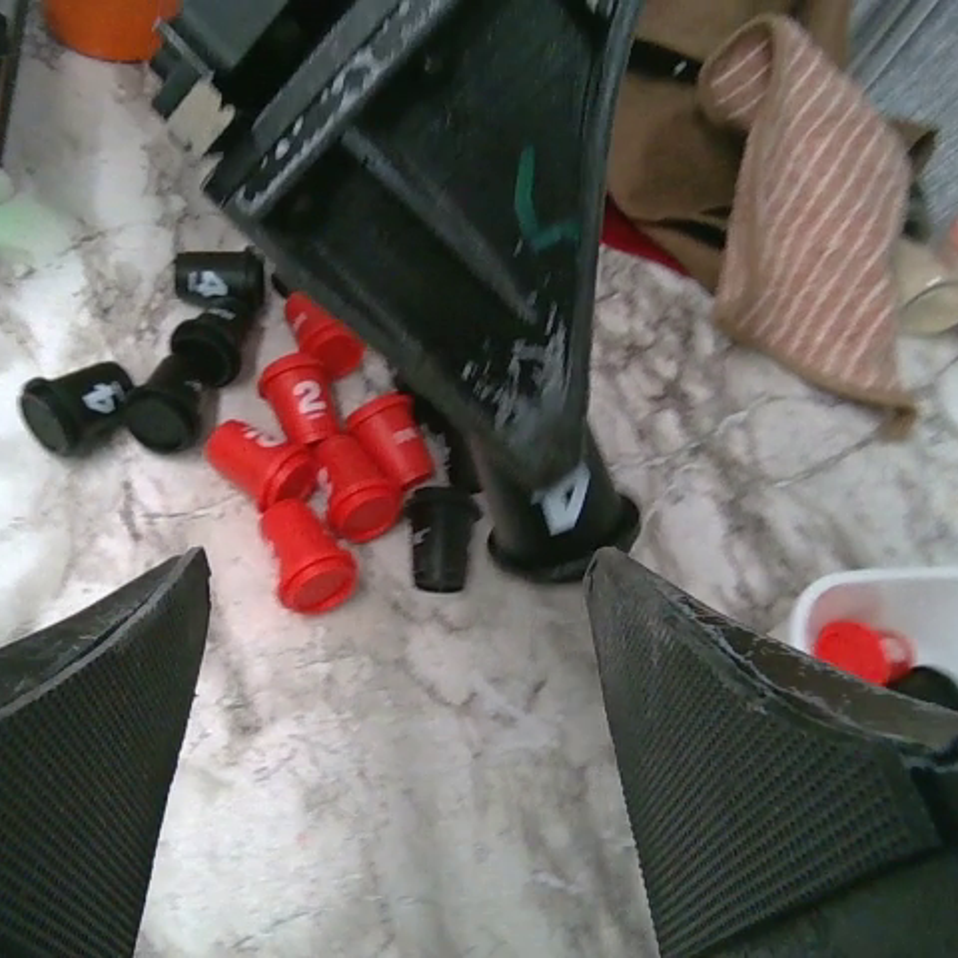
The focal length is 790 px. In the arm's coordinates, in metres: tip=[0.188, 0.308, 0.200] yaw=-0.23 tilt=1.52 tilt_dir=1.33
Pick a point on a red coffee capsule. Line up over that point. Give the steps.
Red coffee capsule: pixel (276, 470)
Spot straight below the gripper: (259, 813)
Offset right in the image ≈ -0.013 m (measured parallel to the ground, though from here the point appears right of the landing spot)
Offset up in the image ≈ 0.130 m
Image right, in the arm's axes = (cos(yaw), sin(yaw)) = (cos(-0.23), sin(-0.23)) = (0.974, -0.228)
Image up, in the arm's axes = (-sin(yaw), cos(yaw)) = (0.228, 0.974)
Move = offset right · image right + offset up · image up = -0.013 · (0.974, -0.228) + 0.130 · (0.228, 0.974) = (0.017, 0.130) m
Goal = tip + move = (0.188, 0.308) + (0.017, 0.130) = (0.205, 0.438) m
Distance to move = √(0.017² + 0.130²) = 0.131 m
Lined up before the move (within 0.02 m)? 0.131 ≥ 0.02, so no
